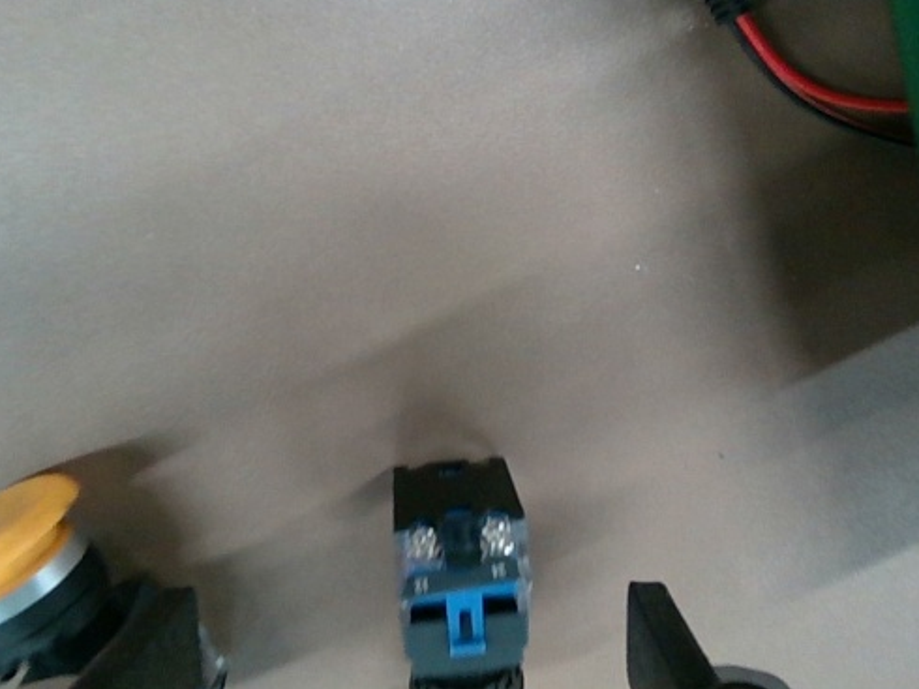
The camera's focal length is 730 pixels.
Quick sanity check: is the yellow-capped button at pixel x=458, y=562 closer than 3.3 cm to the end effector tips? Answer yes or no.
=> Yes
